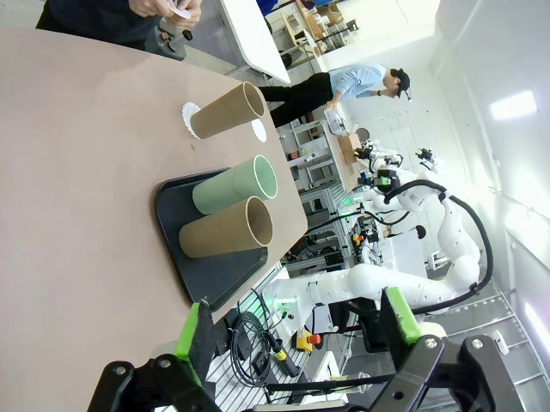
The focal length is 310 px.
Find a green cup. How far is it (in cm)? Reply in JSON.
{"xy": [253, 178], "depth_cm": 55.3}
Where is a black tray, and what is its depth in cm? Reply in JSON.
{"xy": [212, 278], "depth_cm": 61.4}
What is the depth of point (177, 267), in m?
0.525
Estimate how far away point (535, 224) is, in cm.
284.3
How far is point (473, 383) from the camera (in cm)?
7.3
